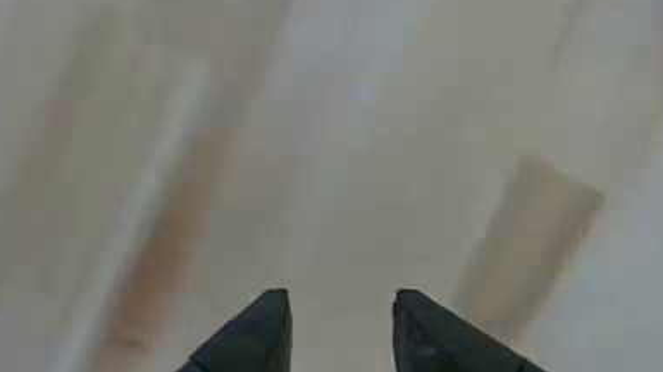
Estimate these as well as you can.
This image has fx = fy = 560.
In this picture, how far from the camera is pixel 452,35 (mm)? About 173 mm
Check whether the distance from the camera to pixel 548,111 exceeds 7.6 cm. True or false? True
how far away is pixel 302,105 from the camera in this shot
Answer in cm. About 16.5 cm
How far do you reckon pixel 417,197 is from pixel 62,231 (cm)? About 10.5 cm
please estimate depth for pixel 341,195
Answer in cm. About 16.8 cm
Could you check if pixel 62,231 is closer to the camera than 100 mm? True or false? False
